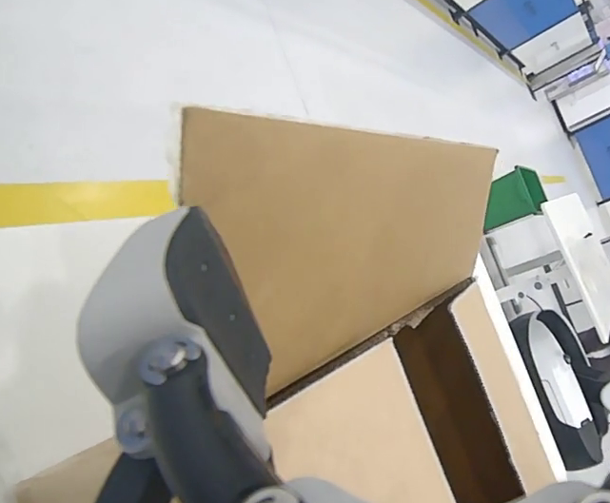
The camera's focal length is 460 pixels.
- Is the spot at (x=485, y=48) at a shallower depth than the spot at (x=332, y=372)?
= No.
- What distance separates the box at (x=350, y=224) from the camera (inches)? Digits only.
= 8.7
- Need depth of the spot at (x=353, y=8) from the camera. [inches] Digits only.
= 92.6
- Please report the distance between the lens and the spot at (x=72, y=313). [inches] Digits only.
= 13.2
